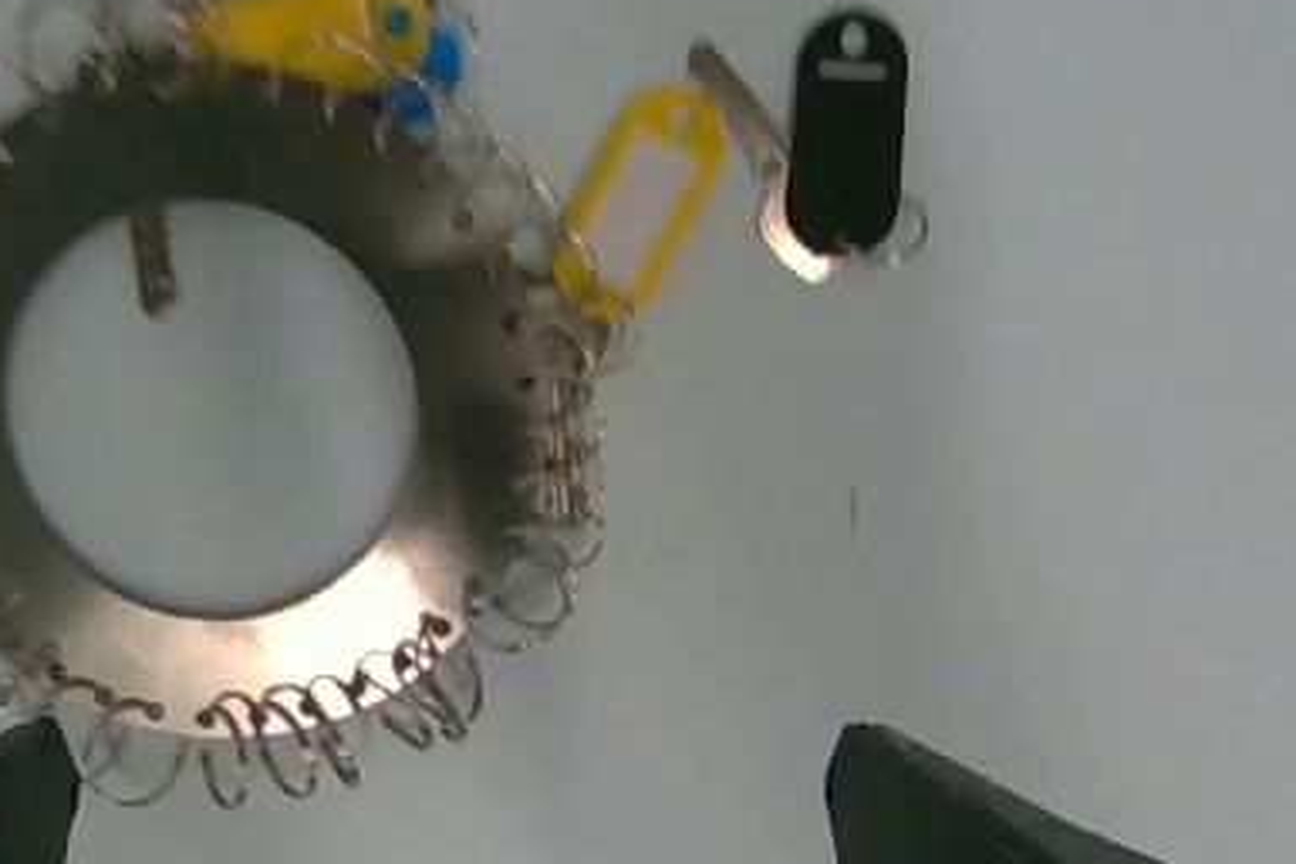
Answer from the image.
1. Using depth, how far is the yellow key at <659, 156> from the black-tagged key at <855, 62>? Give it in cm. Return JSON.
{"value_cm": 4.4}
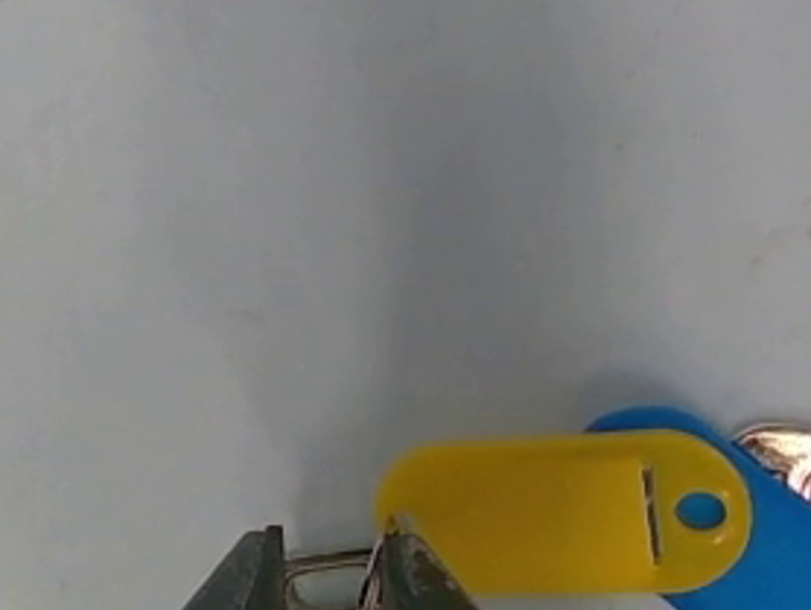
2. Using depth, how far is the yellow-tagged key at <602, 512> from the blue tag at <809, 605>? Give it in cm. Return JSON.
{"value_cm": 2.9}
